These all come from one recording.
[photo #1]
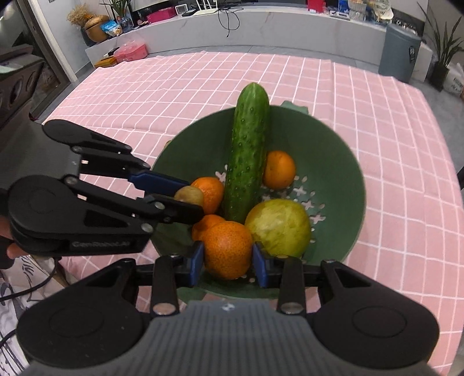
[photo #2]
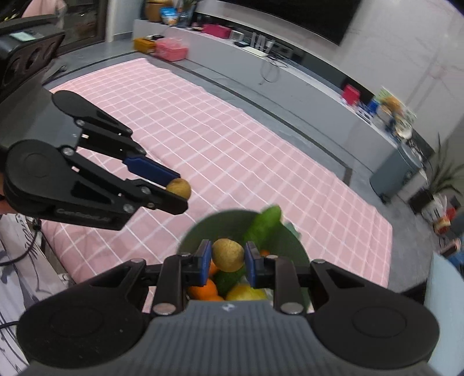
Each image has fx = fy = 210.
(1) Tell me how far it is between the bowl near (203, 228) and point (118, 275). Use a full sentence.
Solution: Measured in 3D, the distance from the bowl near (203, 228) to point (118, 275) is 22.3 cm.
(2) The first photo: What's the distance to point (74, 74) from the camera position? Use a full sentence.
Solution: The z-distance from the camera to point (74, 74) is 187.3 cm.
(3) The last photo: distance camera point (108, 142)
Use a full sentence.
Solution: Point (108, 142) appears at a camera distance of 15.4 cm.
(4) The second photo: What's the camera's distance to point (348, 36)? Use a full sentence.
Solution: The camera is separated from point (348, 36) by 113.9 cm.
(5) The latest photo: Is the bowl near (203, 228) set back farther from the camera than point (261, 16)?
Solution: nope
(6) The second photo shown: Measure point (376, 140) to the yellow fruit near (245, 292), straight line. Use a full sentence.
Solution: The real-world distance between point (376, 140) and the yellow fruit near (245, 292) is approximately 157.3 cm.
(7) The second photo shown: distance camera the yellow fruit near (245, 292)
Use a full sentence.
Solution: The camera is separated from the yellow fruit near (245, 292) by 26.3 cm.
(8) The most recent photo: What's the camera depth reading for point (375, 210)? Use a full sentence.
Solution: Seen from the camera, point (375, 210) lies at a depth of 53.4 cm.
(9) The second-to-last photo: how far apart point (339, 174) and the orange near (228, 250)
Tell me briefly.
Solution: Straight-line distance, point (339, 174) to the orange near (228, 250): 13.2 cm.
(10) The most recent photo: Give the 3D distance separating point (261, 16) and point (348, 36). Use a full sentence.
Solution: Point (348, 36) lies at a distance from point (261, 16) of about 77.0 cm.
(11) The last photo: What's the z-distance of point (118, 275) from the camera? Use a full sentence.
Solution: Point (118, 275) sits 8.0 cm from the camera.
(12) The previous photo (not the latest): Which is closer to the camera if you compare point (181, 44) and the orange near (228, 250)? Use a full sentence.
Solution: Between point (181, 44) and the orange near (228, 250), the one closer to the camera is the orange near (228, 250).
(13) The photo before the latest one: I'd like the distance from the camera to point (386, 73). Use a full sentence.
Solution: The distance from the camera to point (386, 73) is 97.2 cm.
